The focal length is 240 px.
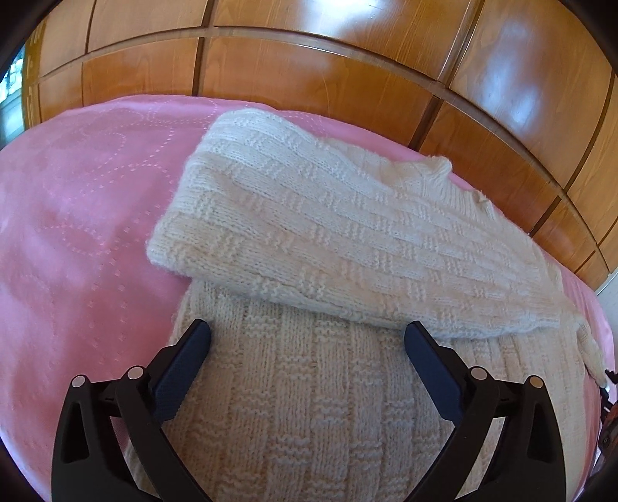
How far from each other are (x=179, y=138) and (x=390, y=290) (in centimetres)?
23.6

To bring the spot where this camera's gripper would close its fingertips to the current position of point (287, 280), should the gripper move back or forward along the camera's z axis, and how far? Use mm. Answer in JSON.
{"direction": "back", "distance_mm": 25}

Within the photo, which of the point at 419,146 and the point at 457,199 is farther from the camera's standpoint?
the point at 419,146

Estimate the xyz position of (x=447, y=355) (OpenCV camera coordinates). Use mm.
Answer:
(54, 39, 77)

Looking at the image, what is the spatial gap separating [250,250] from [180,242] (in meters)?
0.033

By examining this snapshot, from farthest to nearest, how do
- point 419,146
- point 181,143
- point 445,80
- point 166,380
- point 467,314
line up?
1. point 419,146
2. point 445,80
3. point 181,143
4. point 467,314
5. point 166,380

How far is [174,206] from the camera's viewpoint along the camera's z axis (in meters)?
0.107

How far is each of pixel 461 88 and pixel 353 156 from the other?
0.835ft

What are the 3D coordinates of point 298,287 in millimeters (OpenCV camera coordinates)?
(-5, 13, 106)

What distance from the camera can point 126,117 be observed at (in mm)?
216

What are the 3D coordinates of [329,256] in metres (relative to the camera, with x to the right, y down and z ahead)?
(0.010, 0.000, 0.122)

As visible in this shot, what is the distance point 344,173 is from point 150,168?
0.160 metres

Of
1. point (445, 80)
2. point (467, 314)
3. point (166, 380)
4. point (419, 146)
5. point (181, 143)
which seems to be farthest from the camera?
point (419, 146)

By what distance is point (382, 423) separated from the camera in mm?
81

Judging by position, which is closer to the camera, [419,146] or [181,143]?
[181,143]

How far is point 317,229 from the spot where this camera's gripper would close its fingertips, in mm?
50

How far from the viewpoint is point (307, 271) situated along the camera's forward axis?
111mm

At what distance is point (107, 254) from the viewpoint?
0.105 m

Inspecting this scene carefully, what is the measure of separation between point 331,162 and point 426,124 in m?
0.253

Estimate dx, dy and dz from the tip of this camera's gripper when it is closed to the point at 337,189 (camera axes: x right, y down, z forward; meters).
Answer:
(0.019, -0.081, 0.027)

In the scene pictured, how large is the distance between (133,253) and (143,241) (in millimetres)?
10

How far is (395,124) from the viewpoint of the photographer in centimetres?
31.4

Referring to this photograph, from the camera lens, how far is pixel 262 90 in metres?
0.306

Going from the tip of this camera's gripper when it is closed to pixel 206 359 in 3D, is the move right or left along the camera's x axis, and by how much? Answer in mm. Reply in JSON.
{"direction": "left", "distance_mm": 44}

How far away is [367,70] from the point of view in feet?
0.853

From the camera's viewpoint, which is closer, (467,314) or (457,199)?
(467,314)

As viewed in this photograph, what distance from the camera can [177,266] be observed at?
0.095 meters
